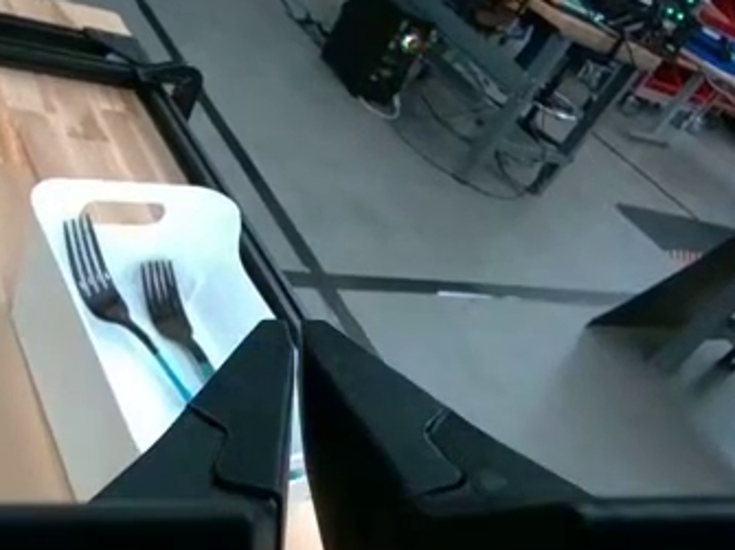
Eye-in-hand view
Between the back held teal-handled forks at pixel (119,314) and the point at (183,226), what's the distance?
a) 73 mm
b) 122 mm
a) 73 mm
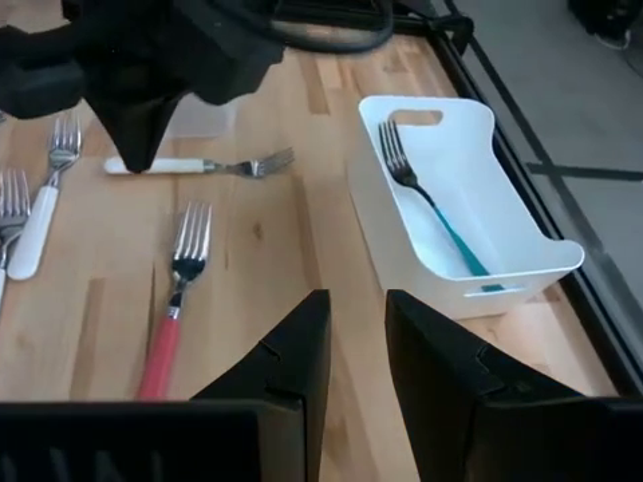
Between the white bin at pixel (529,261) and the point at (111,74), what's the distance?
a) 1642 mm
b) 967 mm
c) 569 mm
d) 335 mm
d) 335 mm
